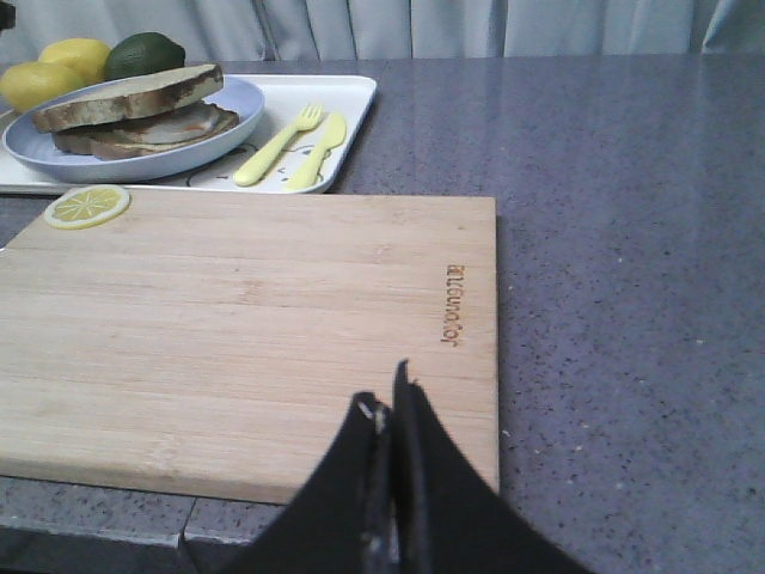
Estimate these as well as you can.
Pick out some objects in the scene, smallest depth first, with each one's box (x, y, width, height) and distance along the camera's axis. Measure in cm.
wooden cutting board: [0, 189, 498, 313], 31.3 cm
lemon slice: [43, 184, 87, 46], 43.2 cm
sandwich: [31, 63, 208, 97], 47.3 cm
yellow plastic fork: [233, 104, 90, 83], 48.8 cm
light blue plate: [2, 75, 262, 108], 51.7 cm
yellow plastic knife: [284, 112, 63, 78], 54.6 cm
yellow lemon: [0, 61, 86, 51], 59.2 cm
green avocado: [105, 32, 80, 48], 62.2 cm
yellow lemon: [38, 38, 72, 47], 64.2 cm
white tray: [0, 74, 377, 121], 65.0 cm

